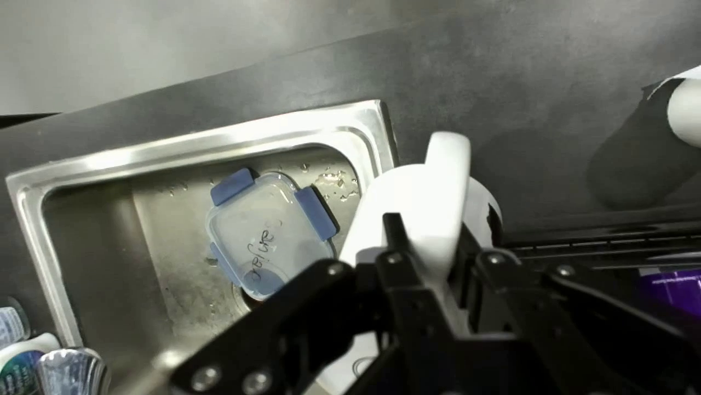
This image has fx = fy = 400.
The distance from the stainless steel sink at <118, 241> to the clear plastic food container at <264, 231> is 25.5 cm.
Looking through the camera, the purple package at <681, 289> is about 26.7 cm away.
